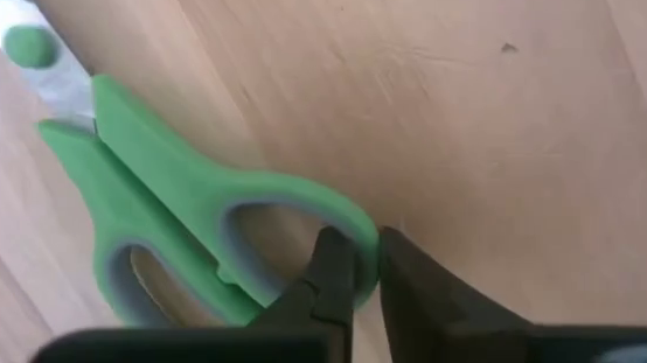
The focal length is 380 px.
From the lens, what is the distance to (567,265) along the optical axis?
95 millimetres

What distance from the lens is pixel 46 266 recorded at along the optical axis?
11.2 centimetres

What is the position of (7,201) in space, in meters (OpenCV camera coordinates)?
(-0.088, 0.006, 0.108)

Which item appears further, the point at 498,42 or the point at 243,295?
the point at 243,295

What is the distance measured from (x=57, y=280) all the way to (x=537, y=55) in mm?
142

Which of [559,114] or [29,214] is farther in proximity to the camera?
[29,214]

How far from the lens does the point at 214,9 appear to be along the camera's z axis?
89mm

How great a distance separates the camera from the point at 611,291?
0.312 feet

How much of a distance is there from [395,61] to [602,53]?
1.83 inches

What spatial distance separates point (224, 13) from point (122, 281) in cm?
7.9

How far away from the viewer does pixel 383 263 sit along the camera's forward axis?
90 mm

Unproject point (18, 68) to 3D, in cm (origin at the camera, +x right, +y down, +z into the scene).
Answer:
(-7.7, -2.9, 9.7)

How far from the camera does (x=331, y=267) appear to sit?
0.250 ft

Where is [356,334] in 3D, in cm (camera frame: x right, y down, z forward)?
(0.9, 4.3, 10.5)

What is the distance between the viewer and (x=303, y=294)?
6.5cm

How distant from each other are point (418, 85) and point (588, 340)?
0.07 m

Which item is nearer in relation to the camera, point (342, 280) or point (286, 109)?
point (342, 280)

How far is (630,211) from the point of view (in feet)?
0.29

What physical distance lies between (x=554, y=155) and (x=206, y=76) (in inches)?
3.41

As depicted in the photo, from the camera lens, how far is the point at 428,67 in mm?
87
